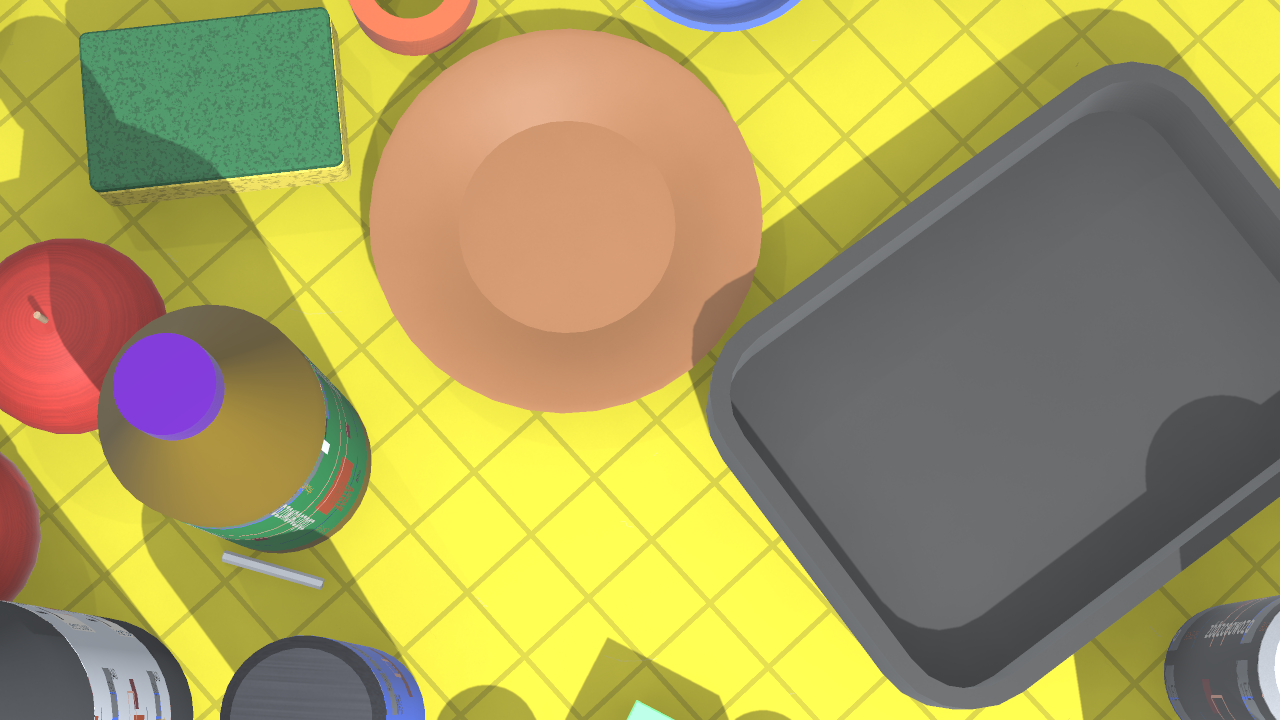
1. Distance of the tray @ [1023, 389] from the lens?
about 83.2 cm
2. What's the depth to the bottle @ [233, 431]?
about 65.6 cm
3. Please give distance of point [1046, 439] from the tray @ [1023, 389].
about 2.1 cm
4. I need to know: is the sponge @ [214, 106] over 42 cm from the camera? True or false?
true
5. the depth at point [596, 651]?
about 82.0 cm
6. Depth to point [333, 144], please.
about 82.0 cm
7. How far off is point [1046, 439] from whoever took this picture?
about 82.9 cm
